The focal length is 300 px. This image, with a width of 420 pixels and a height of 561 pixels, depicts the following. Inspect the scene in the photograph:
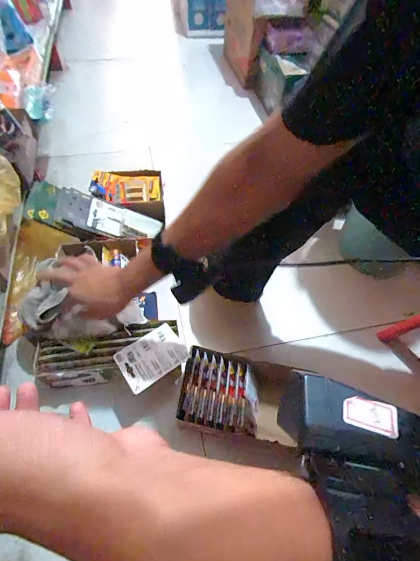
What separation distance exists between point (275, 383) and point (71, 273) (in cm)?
42.9

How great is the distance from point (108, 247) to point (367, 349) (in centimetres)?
64.9

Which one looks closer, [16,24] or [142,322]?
[142,322]

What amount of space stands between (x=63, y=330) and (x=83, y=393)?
0.449 ft

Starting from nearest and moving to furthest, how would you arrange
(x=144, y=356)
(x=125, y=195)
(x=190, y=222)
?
(x=190, y=222) → (x=144, y=356) → (x=125, y=195)

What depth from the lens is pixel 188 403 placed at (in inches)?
21.26

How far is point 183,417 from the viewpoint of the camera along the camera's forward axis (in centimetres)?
52.5

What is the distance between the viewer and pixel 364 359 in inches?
26.94

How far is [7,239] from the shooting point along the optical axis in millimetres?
515

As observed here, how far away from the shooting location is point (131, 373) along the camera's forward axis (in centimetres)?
53.3

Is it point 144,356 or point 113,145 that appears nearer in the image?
point 144,356

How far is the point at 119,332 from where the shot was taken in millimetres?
588

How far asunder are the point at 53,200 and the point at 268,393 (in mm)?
637

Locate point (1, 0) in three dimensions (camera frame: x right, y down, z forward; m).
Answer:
(-0.669, -0.895, 0.967)

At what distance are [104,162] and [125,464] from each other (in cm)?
116.4

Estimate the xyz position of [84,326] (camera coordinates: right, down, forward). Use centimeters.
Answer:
(-24.1, 8.8, 57.8)

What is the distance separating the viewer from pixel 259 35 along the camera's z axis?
1.219 meters

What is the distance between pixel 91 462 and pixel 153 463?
2.6 centimetres

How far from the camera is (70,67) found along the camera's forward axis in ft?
4.888

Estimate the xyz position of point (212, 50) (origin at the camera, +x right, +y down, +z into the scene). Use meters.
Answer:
(0.014, -1.281, 1.687)

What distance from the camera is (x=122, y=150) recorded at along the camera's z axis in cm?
115.8

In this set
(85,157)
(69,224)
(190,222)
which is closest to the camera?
(190,222)

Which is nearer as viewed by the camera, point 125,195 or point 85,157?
point 125,195
